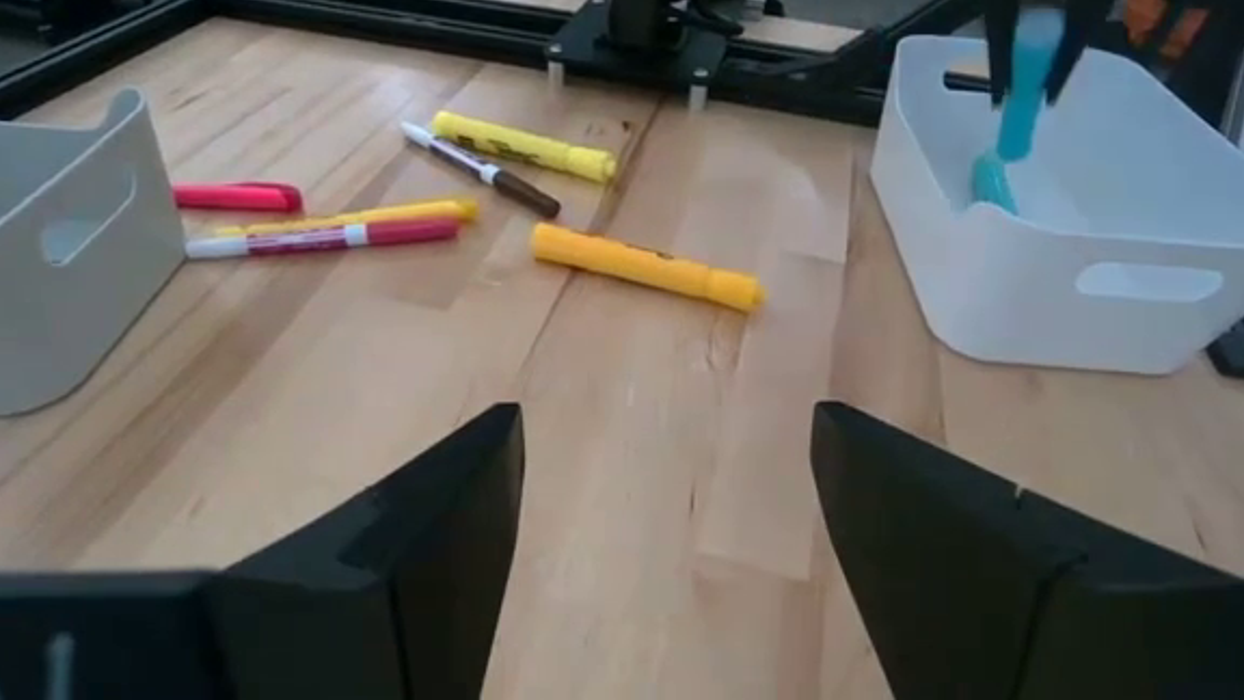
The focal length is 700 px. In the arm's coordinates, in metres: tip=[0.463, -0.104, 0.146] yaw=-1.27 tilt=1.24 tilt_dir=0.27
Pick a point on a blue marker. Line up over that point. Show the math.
Blue marker: at (1020, 83)
Spot straight below the gripper: below the picture
Error right in the picture: about 0.183 m
Error up in the picture: about 0.245 m
Picture right, in the arm's axes = (cos(yaw), sin(yaw)) = (cos(-1.27), sin(-1.27)) = (0.296, -0.955)
Picture up, in the arm's axes = (-sin(yaw), cos(yaw)) = (0.955, 0.296)
Move = error right * picture right + error up * picture up = 0.183 * (0.296, -0.955) + 0.245 * (0.955, 0.296) = (0.288, -0.102) m
New position = tip + move = (0.463, -0.104) + (0.288, -0.102) = (0.751, -0.206) m
Length of the move = sqrt(0.288^2 + (-0.102)^2) = 0.306 m
Already lined up (within 0.02 m)? 0.306 >= 0.02, so no
